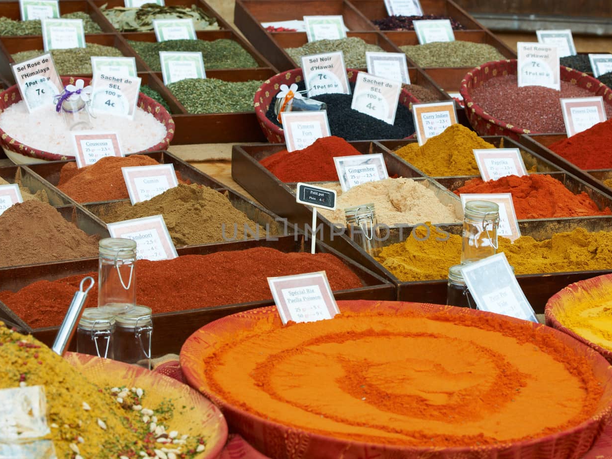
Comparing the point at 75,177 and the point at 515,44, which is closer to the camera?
the point at 75,177

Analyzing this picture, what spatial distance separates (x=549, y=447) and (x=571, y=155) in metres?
2.17

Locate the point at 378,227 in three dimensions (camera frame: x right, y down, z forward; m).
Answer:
(0.20, 0.00, 2.40)

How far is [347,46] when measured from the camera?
4.35 m

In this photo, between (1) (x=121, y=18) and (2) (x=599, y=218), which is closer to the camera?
(2) (x=599, y=218)

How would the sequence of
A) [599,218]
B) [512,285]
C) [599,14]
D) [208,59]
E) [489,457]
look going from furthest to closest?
[599,14], [208,59], [599,218], [512,285], [489,457]

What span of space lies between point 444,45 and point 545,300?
8.88ft

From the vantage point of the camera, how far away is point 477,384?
1398mm

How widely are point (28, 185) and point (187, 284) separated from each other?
1043 mm

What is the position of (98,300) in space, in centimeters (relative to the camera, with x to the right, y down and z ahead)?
(-36, 13, 154)

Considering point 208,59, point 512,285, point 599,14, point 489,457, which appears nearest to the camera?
point 489,457

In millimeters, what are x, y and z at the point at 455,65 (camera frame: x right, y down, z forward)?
(760, -837, 4404)

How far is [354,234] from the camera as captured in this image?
2.34 m

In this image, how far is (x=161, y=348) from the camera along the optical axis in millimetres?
1805

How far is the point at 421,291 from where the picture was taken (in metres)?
2.05

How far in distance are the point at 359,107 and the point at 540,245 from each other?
1.41 meters

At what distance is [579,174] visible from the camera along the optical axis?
303cm

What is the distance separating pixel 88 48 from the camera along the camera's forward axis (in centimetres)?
410

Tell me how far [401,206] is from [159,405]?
1472mm

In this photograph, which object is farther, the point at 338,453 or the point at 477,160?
the point at 477,160

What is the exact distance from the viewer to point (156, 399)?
1.32m

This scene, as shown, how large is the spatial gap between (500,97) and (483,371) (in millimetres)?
2530

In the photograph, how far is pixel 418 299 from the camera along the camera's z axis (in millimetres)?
2057
